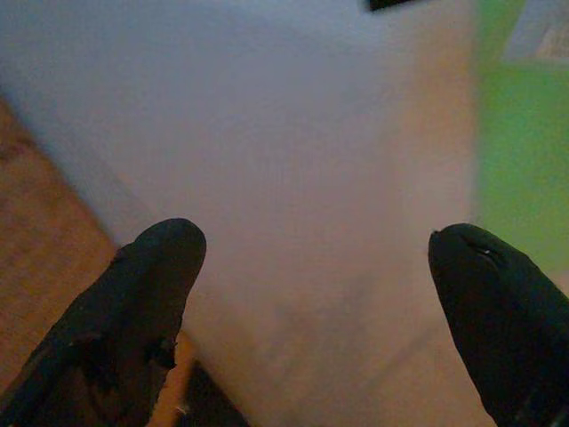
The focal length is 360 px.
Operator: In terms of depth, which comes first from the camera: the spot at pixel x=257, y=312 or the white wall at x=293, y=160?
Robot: Of the spot at pixel x=257, y=312 and the white wall at x=293, y=160, the camera is closer to the white wall at x=293, y=160.
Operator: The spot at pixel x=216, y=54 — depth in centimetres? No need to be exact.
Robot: Relative to the camera, the spot at pixel x=216, y=54 sits at a depth of 22 cm.
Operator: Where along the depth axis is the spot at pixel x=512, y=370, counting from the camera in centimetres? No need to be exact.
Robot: Along the camera's viewing axis, the spot at pixel x=512, y=370 is 7 cm out.
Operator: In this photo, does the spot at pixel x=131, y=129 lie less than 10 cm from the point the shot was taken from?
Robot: No.
